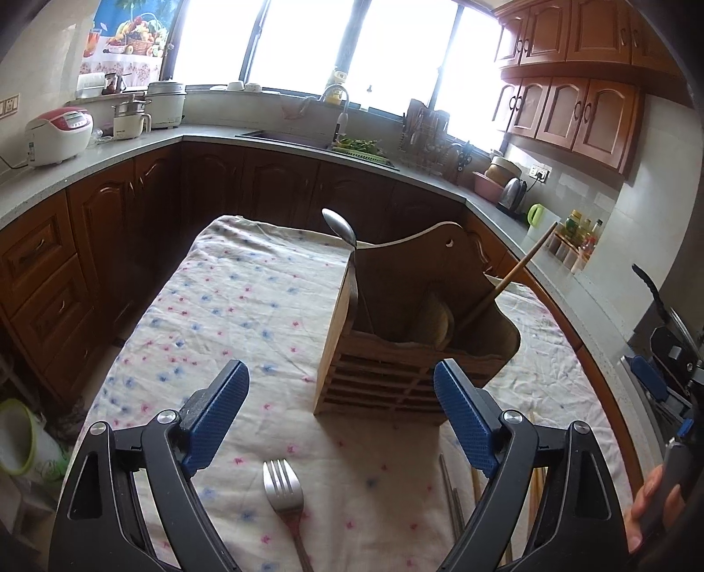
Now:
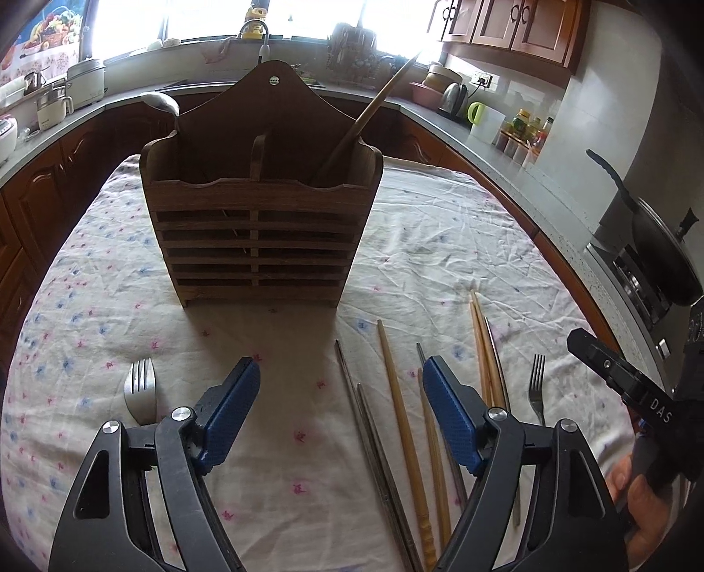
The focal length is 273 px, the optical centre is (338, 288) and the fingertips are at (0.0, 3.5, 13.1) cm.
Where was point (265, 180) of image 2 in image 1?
[444, 348]
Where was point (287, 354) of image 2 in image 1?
[406, 465]
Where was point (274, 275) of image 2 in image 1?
[411, 406]
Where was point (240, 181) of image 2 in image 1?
[428, 348]
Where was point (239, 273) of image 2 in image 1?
[383, 402]
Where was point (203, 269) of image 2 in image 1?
[355, 396]
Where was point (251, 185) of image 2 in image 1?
[434, 352]
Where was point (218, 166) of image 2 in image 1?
[383, 308]
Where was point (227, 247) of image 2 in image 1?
[387, 386]
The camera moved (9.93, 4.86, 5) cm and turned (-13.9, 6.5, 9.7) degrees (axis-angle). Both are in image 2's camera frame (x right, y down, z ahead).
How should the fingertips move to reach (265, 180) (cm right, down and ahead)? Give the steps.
Same point in image 1: (444, 348)
Lens distortion: too large to triangulate
Depth ≈ 14.4 cm
Right of the camera ≈ -4.2 cm
Down from the camera ≈ -6.3 cm
Offset = (right, down, depth) − fingertips = (-4.2, -6.3, 14.4) − (0.0, 3.5, 13.1) = (-4.2, -9.8, 1.3) cm
If I closed now, would that point be between the fingertips? no
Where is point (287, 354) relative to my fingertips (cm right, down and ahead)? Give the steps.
Same point in image 1: (406, 465)
Lens distortion: too large to triangulate
Depth ≈ 20.1 cm
Right of the camera ≈ -3.9 cm
Down from the camera ≈ 5.0 cm
Offset = (right, down, depth) − fingertips = (-3.9, 5.0, 20.1) − (0.0, 3.5, 13.1) = (-3.9, 1.5, 7.0) cm
If I closed now, would that point be between the fingertips? no
